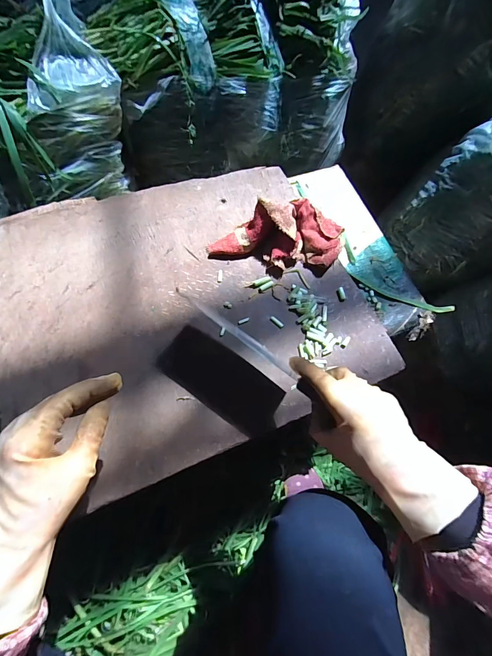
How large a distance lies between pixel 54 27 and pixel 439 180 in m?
0.774

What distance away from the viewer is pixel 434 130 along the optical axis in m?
0.835

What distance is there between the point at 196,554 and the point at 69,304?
0.485 meters

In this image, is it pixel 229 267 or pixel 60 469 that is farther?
pixel 229 267

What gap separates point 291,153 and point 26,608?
82.7 cm

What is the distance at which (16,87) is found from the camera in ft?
1.722

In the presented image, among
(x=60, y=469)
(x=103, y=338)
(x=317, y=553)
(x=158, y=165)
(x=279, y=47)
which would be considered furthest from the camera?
(x=158, y=165)

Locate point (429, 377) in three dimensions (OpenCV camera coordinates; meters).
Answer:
(0.482, 0.130, 0.855)

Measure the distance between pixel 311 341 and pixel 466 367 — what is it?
51.0 cm

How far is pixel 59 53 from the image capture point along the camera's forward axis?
53.0 cm

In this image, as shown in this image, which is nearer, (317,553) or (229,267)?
(317,553)

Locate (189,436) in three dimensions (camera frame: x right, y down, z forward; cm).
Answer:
(-7.0, 13.6, 40.9)

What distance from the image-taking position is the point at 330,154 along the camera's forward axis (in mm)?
802

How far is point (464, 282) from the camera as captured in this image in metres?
0.767

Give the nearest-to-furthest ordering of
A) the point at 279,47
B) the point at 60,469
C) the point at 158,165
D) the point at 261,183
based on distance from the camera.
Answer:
the point at 60,469 → the point at 261,183 → the point at 279,47 → the point at 158,165

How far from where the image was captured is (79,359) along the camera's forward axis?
442 mm

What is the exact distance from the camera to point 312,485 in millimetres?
691

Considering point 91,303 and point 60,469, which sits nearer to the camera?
point 60,469

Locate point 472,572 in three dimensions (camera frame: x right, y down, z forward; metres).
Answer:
(0.173, 0.187, 0.249)

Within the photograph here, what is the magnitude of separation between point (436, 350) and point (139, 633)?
33.02 inches

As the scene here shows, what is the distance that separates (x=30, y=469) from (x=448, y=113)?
105.9 centimetres

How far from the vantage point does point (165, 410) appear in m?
0.420

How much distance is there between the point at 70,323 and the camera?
1.525ft
